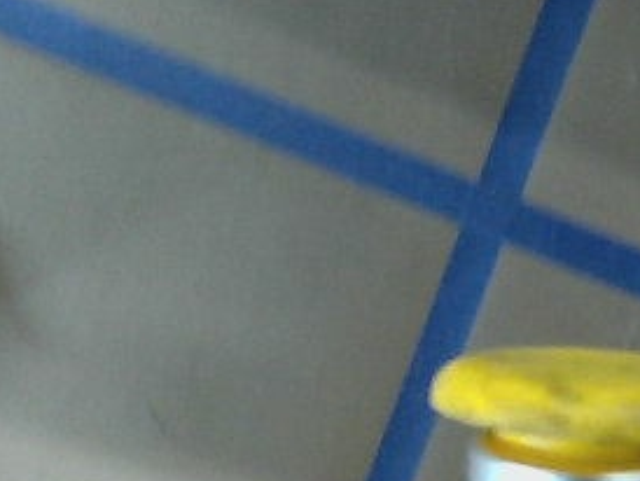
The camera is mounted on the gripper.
[request] What distance separates the spot at (325, 421) from the camera? (in centimetres)
[reply] ~23.9 cm
[request] Who is nearer to the camera, the spot at (634, 409) or the spot at (349, 19)?
[reply] the spot at (634, 409)
[request] What is the depth value of the spot at (557, 201)? (in centimetres)
[reply] ~23.0 cm
[request] What distance is there between the spot at (31, 59) and the spot at (332, 8)? (in centimetres)
[reply] ~6.5 cm
